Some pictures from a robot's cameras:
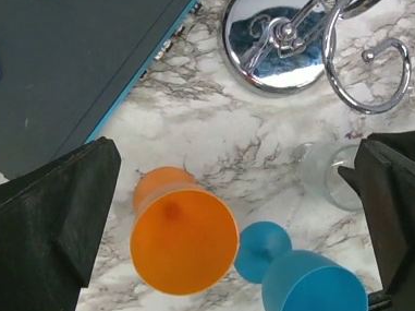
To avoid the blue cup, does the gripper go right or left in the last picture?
Left.

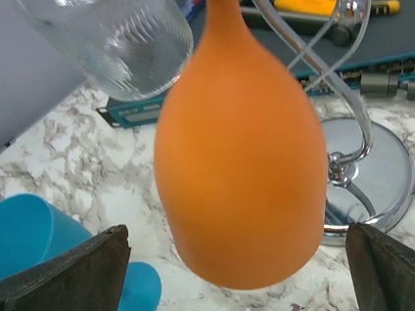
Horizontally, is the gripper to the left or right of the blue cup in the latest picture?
Right.

